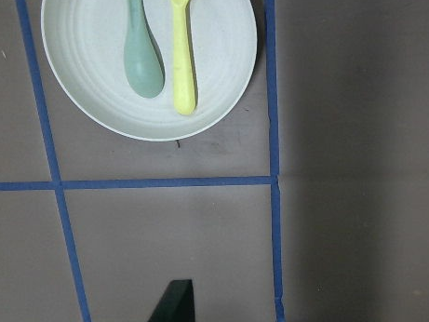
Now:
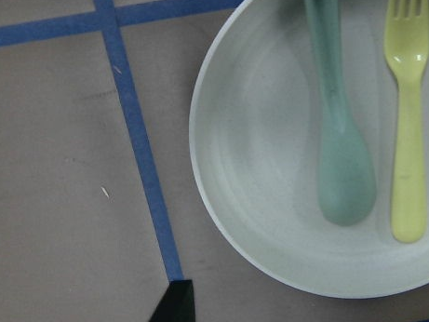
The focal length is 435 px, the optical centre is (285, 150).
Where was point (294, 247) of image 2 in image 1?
[116, 109]
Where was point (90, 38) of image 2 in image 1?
out of view
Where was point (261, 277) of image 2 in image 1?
[96, 128]
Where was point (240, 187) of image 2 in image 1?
[83, 64]
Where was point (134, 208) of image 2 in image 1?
[20, 68]
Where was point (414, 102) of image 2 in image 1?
[181, 20]
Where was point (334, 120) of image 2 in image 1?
[136, 26]
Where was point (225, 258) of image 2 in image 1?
[74, 110]
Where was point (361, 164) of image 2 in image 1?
[152, 56]
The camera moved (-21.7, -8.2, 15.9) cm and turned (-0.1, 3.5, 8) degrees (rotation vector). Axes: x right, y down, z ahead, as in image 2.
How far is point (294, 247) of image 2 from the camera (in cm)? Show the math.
In image 1: (116, 109)
Lens distortion: small
Corrected for the turn = (116, 109) rotated by (0.1, -3.5, -8) degrees = (80, 134)
Shift in x = 80 - 294 = -214 px
Pixels from centre = 80 - 285 = -205 px
Depth = (focal length × move right - pixels from centre × move ahead) / shift = (435 × (-21.7) - (-205) × 15.9) / (-214) = (-9439.5 - (-3259.5)) / (-214) = -6180 / (-214) = 28.9 cm
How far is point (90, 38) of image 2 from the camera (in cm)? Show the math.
In image 1: out of view, so can't triangulate
Depth by eye ≈ 24.0 cm
